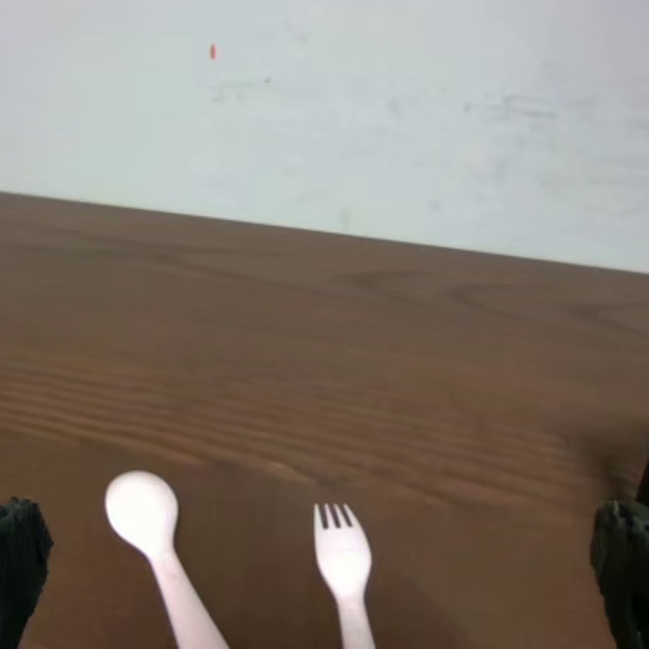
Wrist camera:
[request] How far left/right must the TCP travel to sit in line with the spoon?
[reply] 3.5 inches to the left
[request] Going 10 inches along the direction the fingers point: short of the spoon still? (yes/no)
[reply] No
